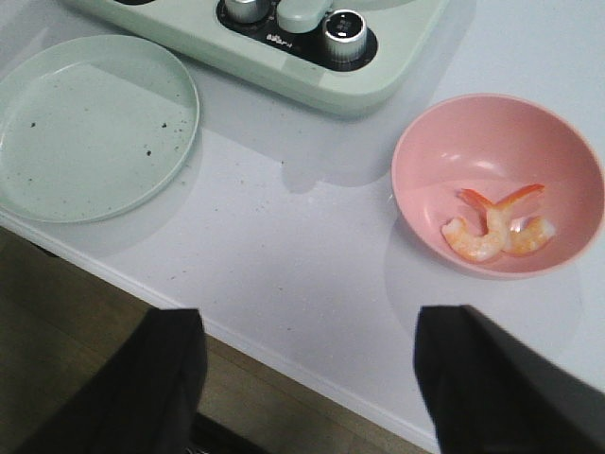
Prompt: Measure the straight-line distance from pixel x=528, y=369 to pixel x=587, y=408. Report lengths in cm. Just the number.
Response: 1.1

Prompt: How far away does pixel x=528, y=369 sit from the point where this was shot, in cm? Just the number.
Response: 8.0

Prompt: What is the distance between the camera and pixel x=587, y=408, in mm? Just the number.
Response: 70

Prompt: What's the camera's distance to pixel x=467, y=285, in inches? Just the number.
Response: 13.3

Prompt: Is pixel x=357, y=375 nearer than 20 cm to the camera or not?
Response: No

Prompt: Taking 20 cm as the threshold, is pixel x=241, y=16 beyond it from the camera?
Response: Yes

